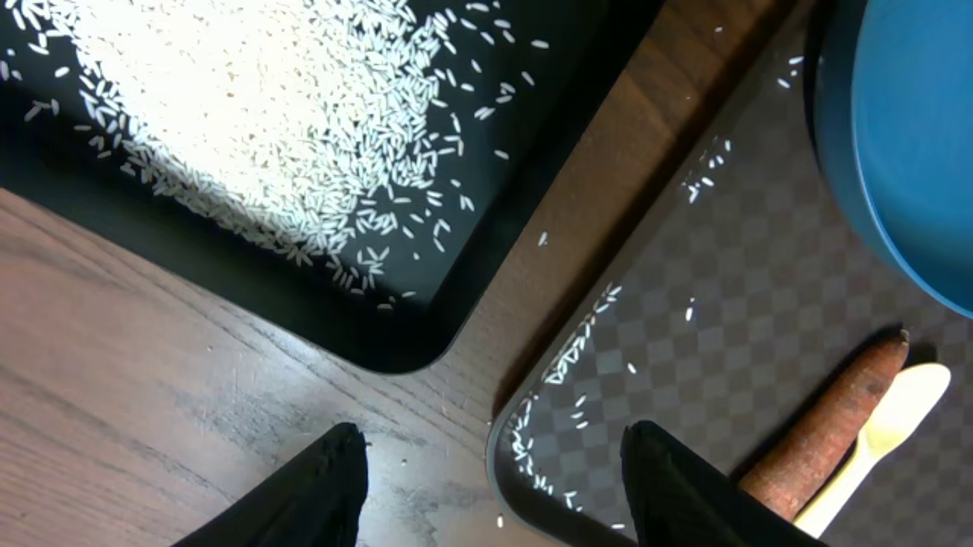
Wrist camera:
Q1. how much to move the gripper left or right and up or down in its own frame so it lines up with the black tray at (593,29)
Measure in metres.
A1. 0.042 metres to the right, 0.074 metres up

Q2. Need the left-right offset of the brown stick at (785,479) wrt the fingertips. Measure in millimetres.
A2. 140 millimetres to the right

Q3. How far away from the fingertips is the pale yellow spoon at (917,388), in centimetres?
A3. ~25.3 centimetres

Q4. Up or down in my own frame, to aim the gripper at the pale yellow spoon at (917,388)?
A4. down

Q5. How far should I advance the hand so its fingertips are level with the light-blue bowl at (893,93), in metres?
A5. ~0.155 metres

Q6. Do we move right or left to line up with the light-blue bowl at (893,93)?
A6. right

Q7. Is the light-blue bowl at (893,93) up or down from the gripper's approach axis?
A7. up

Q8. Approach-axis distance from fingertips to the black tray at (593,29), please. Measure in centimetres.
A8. ~15.0 centimetres

